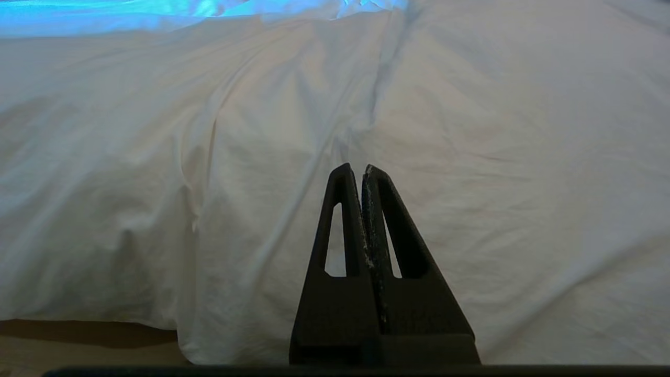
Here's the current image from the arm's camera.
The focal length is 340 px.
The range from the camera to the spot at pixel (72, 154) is 37.7 cm.
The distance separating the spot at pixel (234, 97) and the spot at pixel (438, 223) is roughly 28.1 cm.
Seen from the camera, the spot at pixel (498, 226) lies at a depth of 27.7 cm.
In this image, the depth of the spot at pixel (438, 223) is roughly 27.7 cm.
